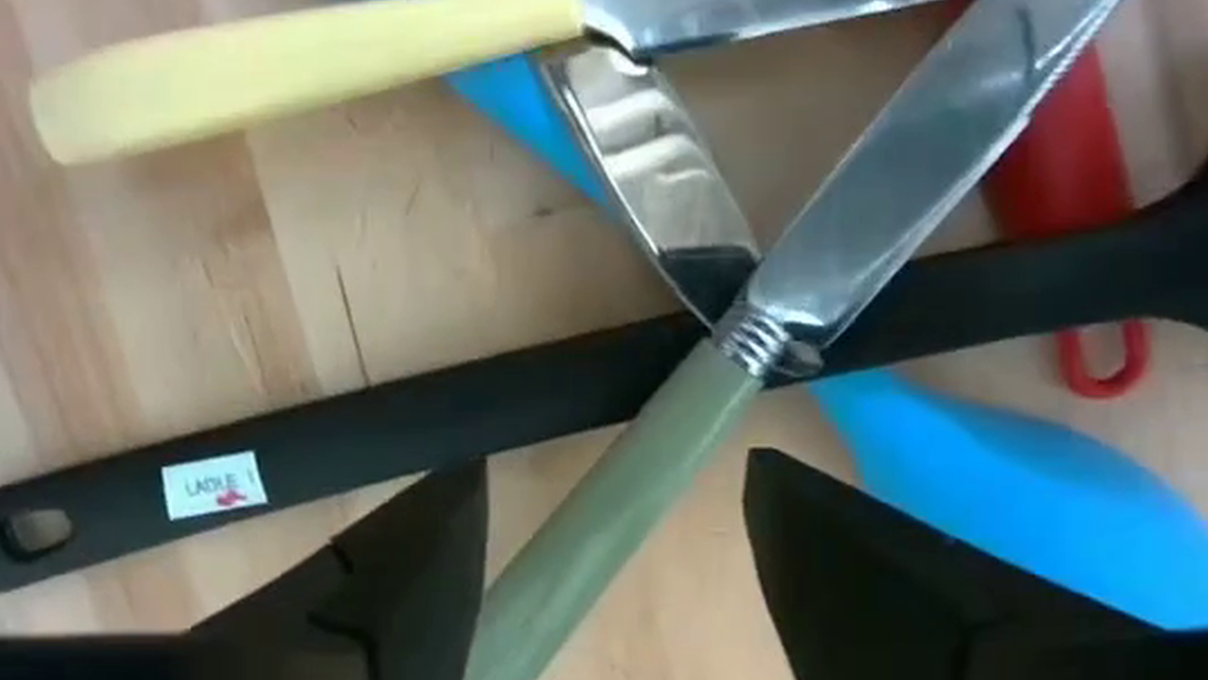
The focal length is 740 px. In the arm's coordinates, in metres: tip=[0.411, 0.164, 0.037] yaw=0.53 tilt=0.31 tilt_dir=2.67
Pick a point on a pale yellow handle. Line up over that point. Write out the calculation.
Pale yellow handle: at (299, 66)
Going straight down, the gripper lands at: (641, 463)
Gap right in the picture ≈ -0.059 m
Gap up in the picture ≈ 0.068 m
Picture right, in the arm's axes = (cos(yaw), sin(yaw)) = (cos(0.53), sin(0.53)) = (0.863, 0.506)
Picture up, in the arm's axes = (-sin(yaw), cos(yaw)) = (-0.506, 0.863)
Move = gap right × picture right + gap up × picture up = -0.059 × (0.863, 0.506) + 0.068 × (-0.506, 0.863) = (-0.085, 0.029) m
Target = tip + move = (0.411, 0.164) + (-0.085, 0.029) = (0.326, 0.193) m
Length of the move = √((-0.085)² + 0.029²) = 0.090 m
Lined up before the move (within 0.02 m)? 0.090 ≥ 0.02, so no
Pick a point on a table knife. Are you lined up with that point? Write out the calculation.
Table knife: at (614, 539)
Going straight down, the gripper lands at: (641, 463)
Gap right in the picture ≈ -0.004 m
Gap up in the picture ≈ -0.013 m
Picture right, in the arm's axes = (cos(yaw), sin(yaw)) = (cos(0.53), sin(0.53)) = (0.863, 0.506)
Picture up, in the arm's axes = (-sin(yaw), cos(yaw)) = (-0.506, 0.863)
Move = gap right × picture right + gap up × picture up = -0.004 × (0.863, 0.506) + (-0.013) × (-0.506, 0.863) = (0.003, -0.013) m
Target = tip + move = (0.411, 0.164) + (0.003, -0.013) = (0.414, 0.151) m
Length of the move = √(0.003² + (-0.013)²) = 0.013 m
Lined up (within 0.02 m)? 0.013 < 0.02, so yes
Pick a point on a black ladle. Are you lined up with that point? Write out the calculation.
Black ladle: at (524, 425)
Going straight down, the gripper lands at: (641, 463)
Gap right in the picture ≈ -0.025 m
Gap up in the picture ≈ 0.002 m
Picture right, in the arm's axes = (cos(yaw), sin(yaw)) = (cos(0.53), sin(0.53)) = (0.863, 0.506)
Picture up, in the arm's axes = (-sin(yaw), cos(yaw)) = (-0.506, 0.863)
Move = gap right × picture right + gap up × picture up = -0.025 × (0.863, 0.506) + 0.002 × (-0.506, 0.863) = (-0.023, -0.011) m
Target = tip + move = (0.411, 0.164) + (-0.023, -0.011) = (0.388, 0.153) m
Length of the move = √((-0.023)² + (-0.011)²) = 0.025 m
Lined up (within 0.02 m)? 0.025 ≥ 0.02, so no
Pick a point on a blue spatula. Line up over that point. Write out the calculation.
Blue spatula: at (1020, 467)
Going straight down, the gripper lands at: (641, 463)
Gap right in the picture ≈ 0.072 m
Gap up in the picture ≈ -0.005 m
Picture right, in the arm's axes = (cos(yaw), sin(yaw)) = (cos(0.53), sin(0.53)) = (0.863, 0.506)
Picture up, in the arm's axes = (-sin(yaw), cos(yaw)) = (-0.506, 0.863)
Move = gap right × picture right + gap up × picture up = 0.072 × (0.863, 0.506) + (-0.005) × (-0.506, 0.863) = (0.065, 0.032) m
Target = tip + move = (0.411, 0.164) + (0.065, 0.032) = (0.476, 0.196) m
Length of the move = √(0.065² + 0.032²) = 0.072 m
Lined up before the move (within 0.02 m)? 0.072 ≥ 0.02, so no
